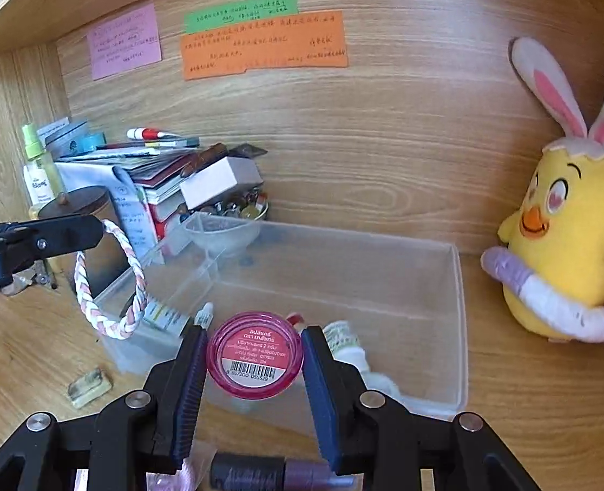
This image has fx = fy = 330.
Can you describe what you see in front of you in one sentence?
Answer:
My gripper is holding a small round pink container in front of a clear plastic bin on a wooden desk, with a cluttered pile of books and papers on the left and a yellow plush toy with bunny ears on the right.
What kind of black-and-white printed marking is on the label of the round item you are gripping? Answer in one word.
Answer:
Barcode
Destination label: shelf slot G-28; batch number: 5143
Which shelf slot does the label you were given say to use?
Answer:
The label says to use shelf slot G-28.
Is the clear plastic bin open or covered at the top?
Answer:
Open at the top
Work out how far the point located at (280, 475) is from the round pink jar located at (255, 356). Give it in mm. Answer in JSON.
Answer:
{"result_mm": 103}
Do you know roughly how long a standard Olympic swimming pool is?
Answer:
50 metres
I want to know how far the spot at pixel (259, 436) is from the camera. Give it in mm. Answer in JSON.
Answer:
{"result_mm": 207}
